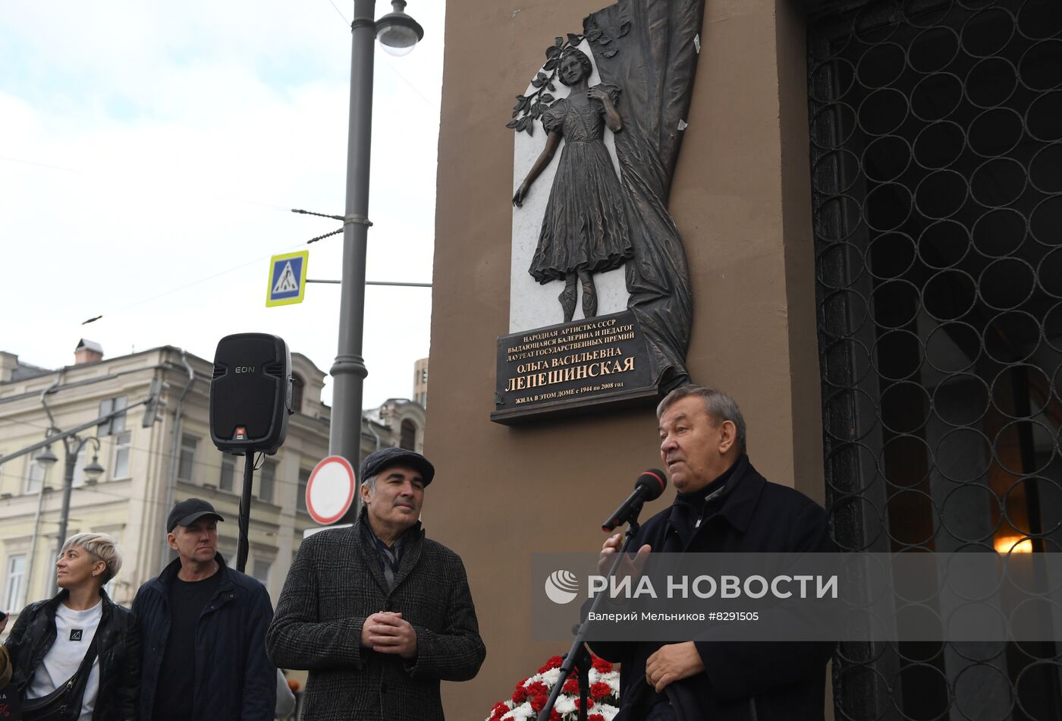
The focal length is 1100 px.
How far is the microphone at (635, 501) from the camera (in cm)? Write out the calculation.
Edges: (658, 469), (611, 531)
Real size across the line of sight ~ 23.8 cm
Apparent size = sqrt((658 - 611)**2 + (531 - 469)**2) = 78 px
Depth = focal length * real size / apparent size = 1100 * 23.8 / 78 = 335.6 cm
